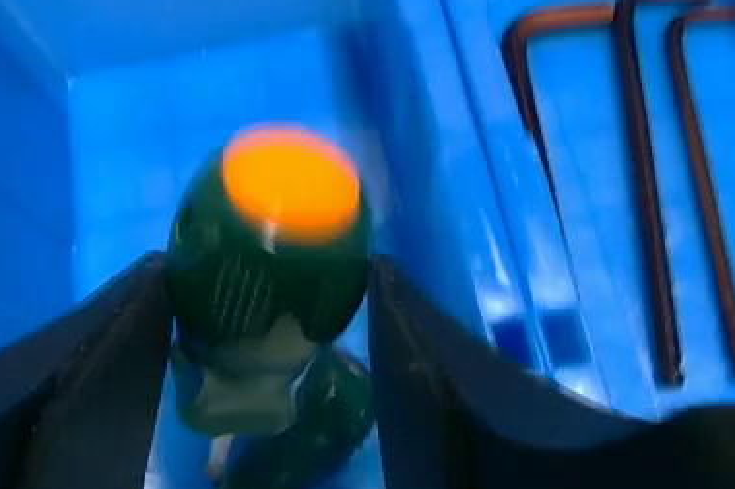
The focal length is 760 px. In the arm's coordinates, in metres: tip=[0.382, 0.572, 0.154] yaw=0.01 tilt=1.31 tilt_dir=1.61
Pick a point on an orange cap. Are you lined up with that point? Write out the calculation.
Orange cap: at (289, 181)
Where the gripper would land if lowered vertically: (268, 272)
Error right in the picture ~ 0.007 m
Error up in the picture ~ 0.008 m
Picture right, in the arm's axes = (cos(yaw), sin(yaw)) = (cos(0.01), sin(0.01)) = (1.000, 0.010)
Picture up, in the arm's axes = (-sin(yaw), cos(yaw)) = (-0.010, 1.000)
Move = error right * picture right + error up * picture up = 0.007 * (1.000, 0.010) + 0.008 * (-0.010, 1.000) = (0.007, 0.008) m
Target = tip + move = (0.382, 0.572) + (0.007, 0.008) = (0.389, 0.580) m
Length of the move = sqrt(0.007**2 + 0.008**2) = 0.011 m
Lined up (within 0.02 m)? 0.011 < 0.02, so yes
